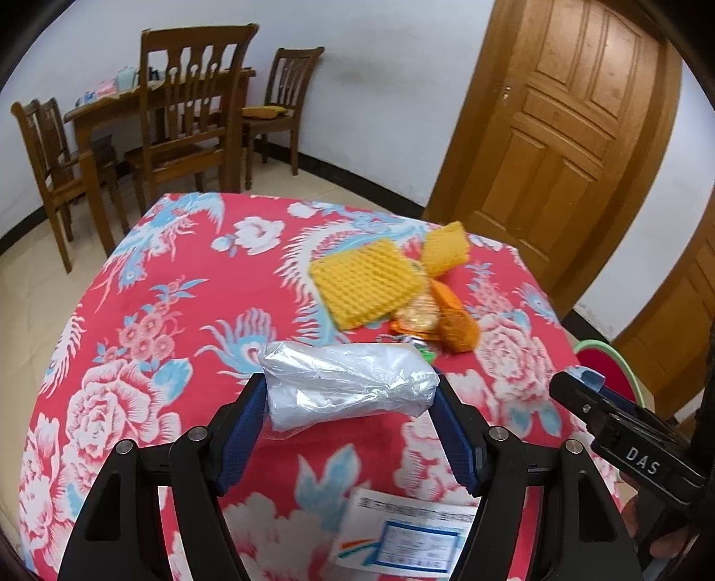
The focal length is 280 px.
Q: Which side should I shove the red flowered cloth at (209, 279) from, left or right, so it slides out of the frame across the closer side edge?
A) right B) left
A: A
Q: Suppose the lens faces north horizontally: is the red flowered cloth at (209, 279) more to the east or west of the image centre?
A) east B) west
A: B
